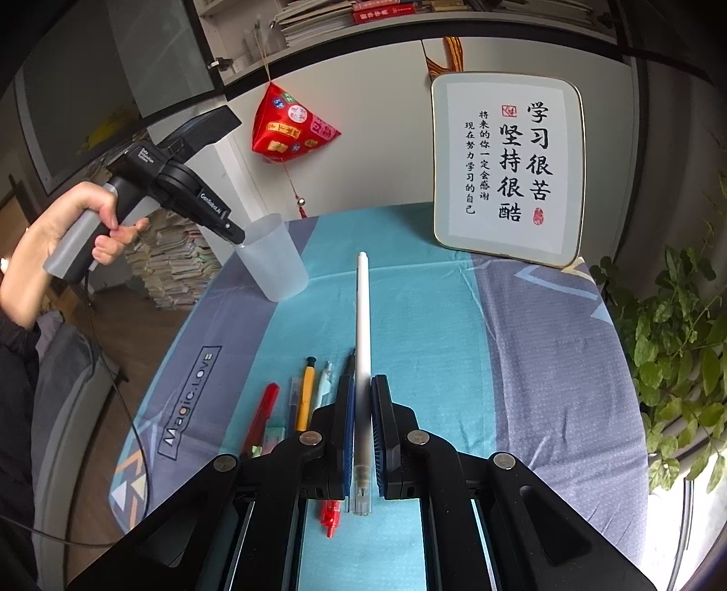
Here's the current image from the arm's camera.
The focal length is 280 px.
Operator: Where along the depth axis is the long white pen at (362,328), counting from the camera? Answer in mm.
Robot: About 144mm from the camera.
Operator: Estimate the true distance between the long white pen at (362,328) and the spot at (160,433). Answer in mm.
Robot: They're about 304mm apart.
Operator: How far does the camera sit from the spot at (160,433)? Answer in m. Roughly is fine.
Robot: Approximately 0.25m.
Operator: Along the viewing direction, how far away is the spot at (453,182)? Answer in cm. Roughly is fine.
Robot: 31cm.
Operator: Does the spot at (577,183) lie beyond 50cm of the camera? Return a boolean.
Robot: false
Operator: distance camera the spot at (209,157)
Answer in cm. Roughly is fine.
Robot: Approximately 59cm.
